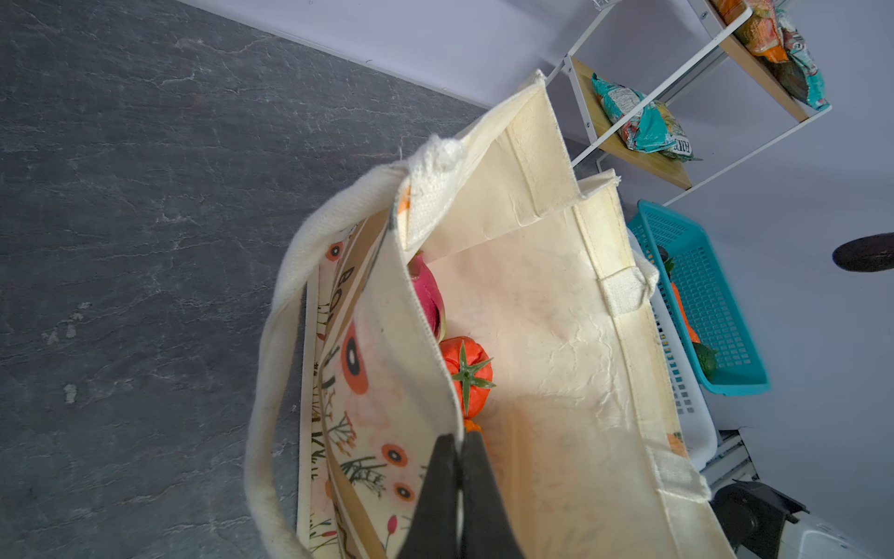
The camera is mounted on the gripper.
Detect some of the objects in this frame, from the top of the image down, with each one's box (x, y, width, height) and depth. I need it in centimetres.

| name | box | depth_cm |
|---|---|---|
| orange snack bag | [711, 0, 78, 63] | 38.8 |
| teal snack bag | [769, 10, 60, 100] | 43.5 |
| teal snack bag | [592, 74, 84, 79] | 54.5 |
| teal plastic basket | [629, 201, 141, 195] | 68.7 |
| white plastic basket | [628, 230, 90, 241] | 45.1 |
| red tomato | [440, 337, 55, 82] | 30.3 |
| green vegetable | [693, 342, 25, 40] | 63.8 |

